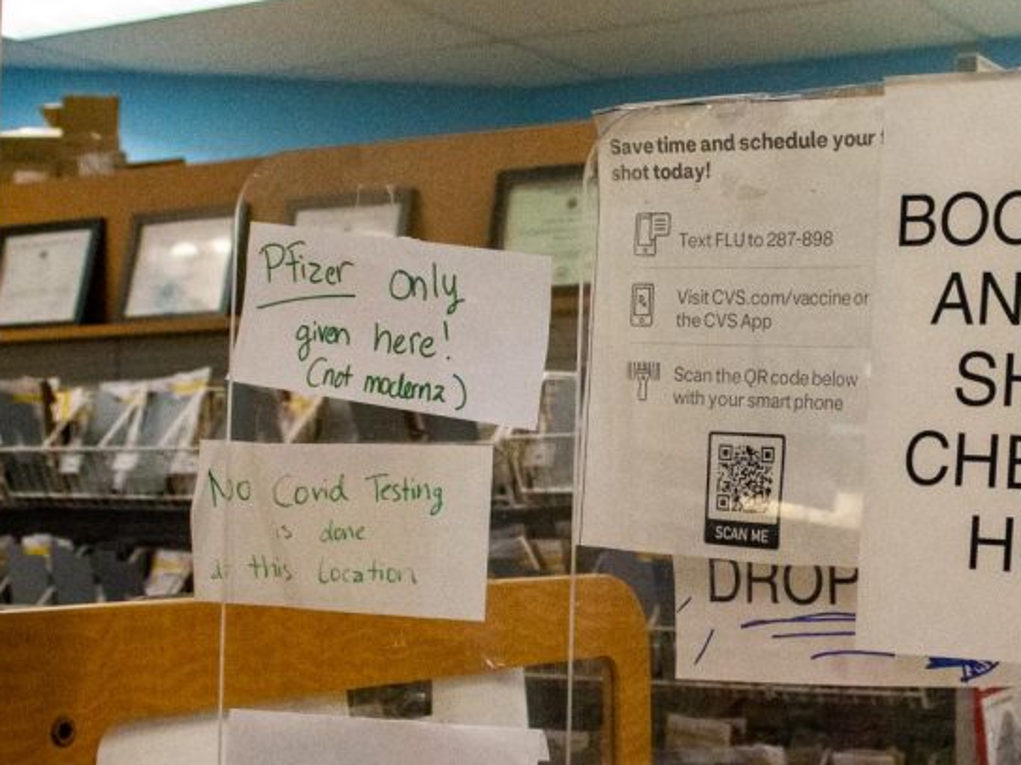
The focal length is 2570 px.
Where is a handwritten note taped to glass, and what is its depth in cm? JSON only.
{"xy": [395, 322], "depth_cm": 161.1}
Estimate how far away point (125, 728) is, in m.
1.599
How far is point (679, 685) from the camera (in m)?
1.566
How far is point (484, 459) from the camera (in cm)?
158.7
